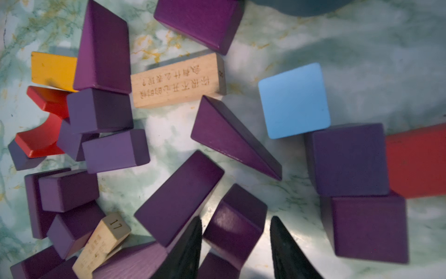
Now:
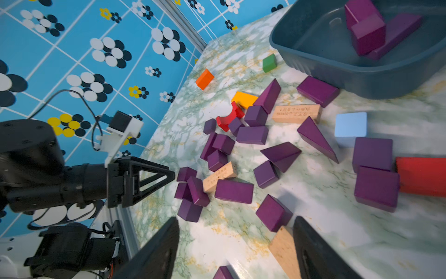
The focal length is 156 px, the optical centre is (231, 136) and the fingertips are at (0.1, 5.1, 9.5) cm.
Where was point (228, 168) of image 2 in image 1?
[103, 234]
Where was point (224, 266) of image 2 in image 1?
out of view
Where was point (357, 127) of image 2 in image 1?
[311, 109]
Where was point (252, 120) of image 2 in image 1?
[92, 130]
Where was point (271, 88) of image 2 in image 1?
[102, 31]
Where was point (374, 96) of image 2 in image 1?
[311, 10]
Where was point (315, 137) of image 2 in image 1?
[234, 151]
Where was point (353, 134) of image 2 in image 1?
[307, 128]
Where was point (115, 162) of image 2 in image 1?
out of view
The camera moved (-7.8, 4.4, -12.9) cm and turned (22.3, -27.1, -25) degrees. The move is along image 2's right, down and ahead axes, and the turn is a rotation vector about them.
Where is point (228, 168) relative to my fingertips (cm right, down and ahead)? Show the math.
Same point in image 1: (103, 234)
Lens distortion: small
Without the rotation = (103, 234) rotated by (-22.3, 27.1, 25) degrees = (142, 241)
Disparity in x = 142 - 228 = -86 px
Pixels from centre = 142 - 231 = -89 px
Depth = (focal length × move right - pixels from centre × move ahead) / disparity = (156 × (-7.8) - (-89) × (-12.9)) / (-86) = (-1216.8 - 1148.1) / (-86) = -2364.9 / (-86) = 27.5 cm
Right of the camera ≈ -0.6 cm
Down from the camera ≈ 5.3 cm
Offset = (right, down, depth) - fingertips = (-0.6, 5.3, 27.5) - (0.1, 5.1, 9.5) = (-0.7, 0.2, 18.0) cm
Between the fingers? no
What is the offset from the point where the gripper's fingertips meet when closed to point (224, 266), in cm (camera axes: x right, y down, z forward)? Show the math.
Same point in image 1: out of view, so can't triangulate
Depth by eye ≈ 22.0 cm
Right of the camera ≈ -1.0 cm
Down from the camera ≈ 17.2 cm
Offset = (right, down, depth) - fingertips = (-1.0, 17.2, 22.0) - (0.1, 5.1, 9.5) = (-1.1, 12.1, 12.5) cm
Between the fingers? no
